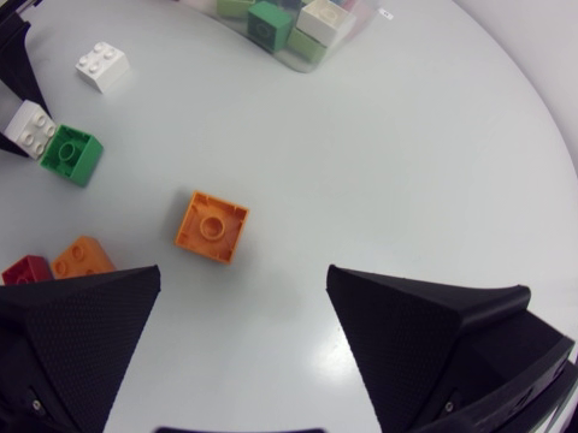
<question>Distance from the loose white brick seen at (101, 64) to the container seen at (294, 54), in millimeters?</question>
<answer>They're about 146mm apart.</answer>
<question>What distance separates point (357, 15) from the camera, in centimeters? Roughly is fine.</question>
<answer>16cm from the camera.</answer>
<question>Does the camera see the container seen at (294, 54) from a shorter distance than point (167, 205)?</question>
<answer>no</answer>
